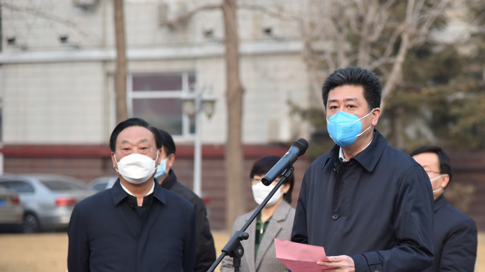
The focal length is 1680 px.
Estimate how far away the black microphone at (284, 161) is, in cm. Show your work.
Edge pixels: (263, 183), (306, 140)
True size parallel to the image plane ≈ 29.7 cm
Size in pixels = √((306 − 263)² + (183 − 140)²) = 61 px
Distance from the camera = focal length × true size / size in pixels = 1680 × 29.7 / 61 = 818.0 cm
